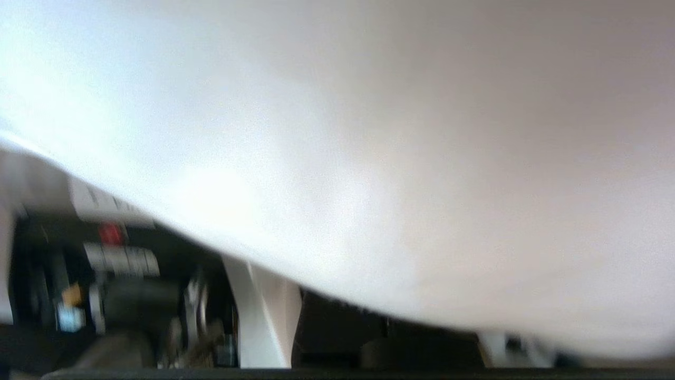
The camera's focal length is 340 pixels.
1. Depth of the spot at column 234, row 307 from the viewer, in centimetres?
approx. 47.7 centimetres
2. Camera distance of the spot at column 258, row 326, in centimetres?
approx. 47.5 centimetres
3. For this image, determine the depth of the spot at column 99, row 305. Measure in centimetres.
approx. 54.5 centimetres
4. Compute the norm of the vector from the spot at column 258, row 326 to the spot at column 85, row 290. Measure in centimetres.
approx. 30.3 centimetres
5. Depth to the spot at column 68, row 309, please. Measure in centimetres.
approx. 54.9 centimetres
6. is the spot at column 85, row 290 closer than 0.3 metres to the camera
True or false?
false
